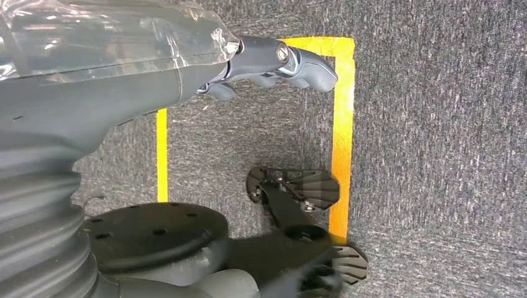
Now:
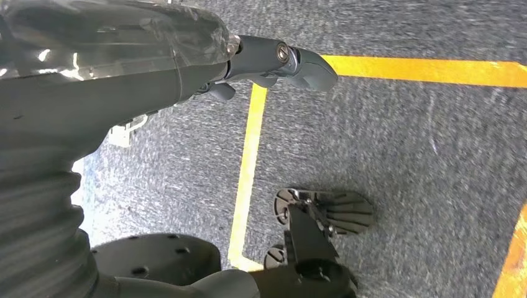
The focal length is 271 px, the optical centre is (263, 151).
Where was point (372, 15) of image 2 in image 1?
out of view
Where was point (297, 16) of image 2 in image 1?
out of view
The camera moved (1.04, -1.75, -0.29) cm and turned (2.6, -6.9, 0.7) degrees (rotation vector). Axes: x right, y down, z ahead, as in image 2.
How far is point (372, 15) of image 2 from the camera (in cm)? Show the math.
Same point in image 1: out of view, so can't triangulate
Depth ≈ 53.2 cm
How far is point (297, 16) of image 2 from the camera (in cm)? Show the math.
Same point in image 1: out of view, so can't triangulate
Depth ≈ 59.5 cm
